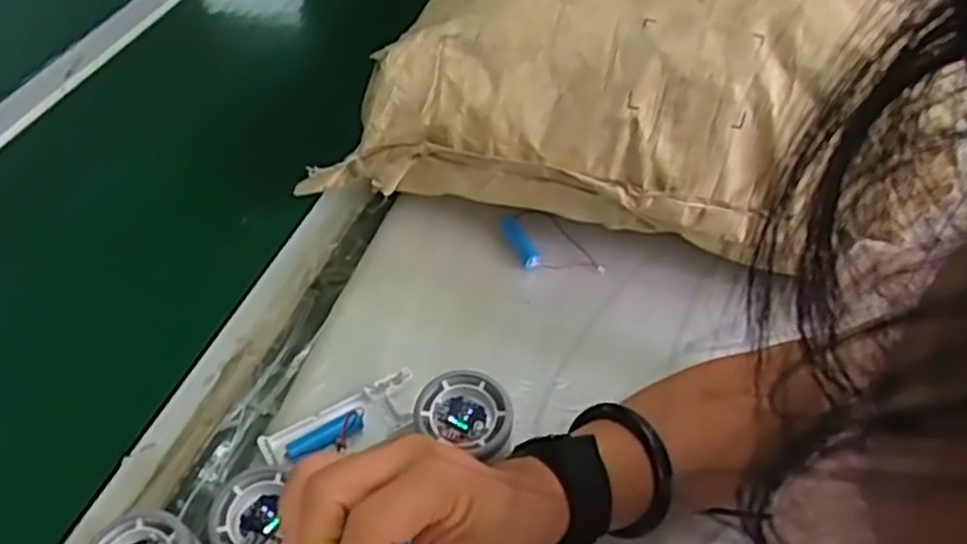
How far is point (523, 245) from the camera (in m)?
0.591
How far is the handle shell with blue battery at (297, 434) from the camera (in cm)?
49.5
